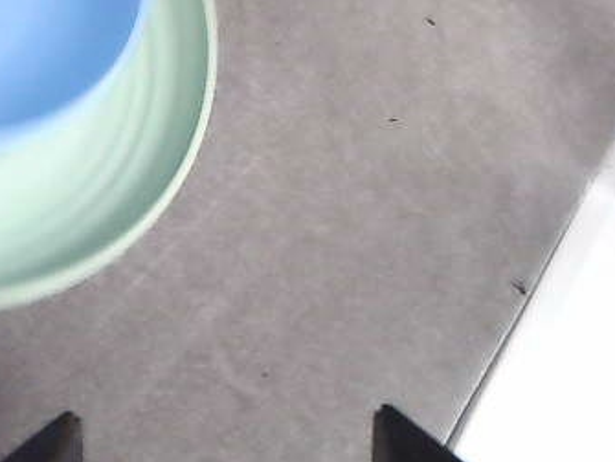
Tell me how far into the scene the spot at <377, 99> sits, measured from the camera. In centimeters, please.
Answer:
43.9 cm
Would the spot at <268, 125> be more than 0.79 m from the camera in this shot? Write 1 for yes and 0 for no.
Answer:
0
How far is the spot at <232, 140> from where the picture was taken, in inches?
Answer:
15.2 in
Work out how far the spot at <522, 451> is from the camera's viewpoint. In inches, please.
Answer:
15.2 in
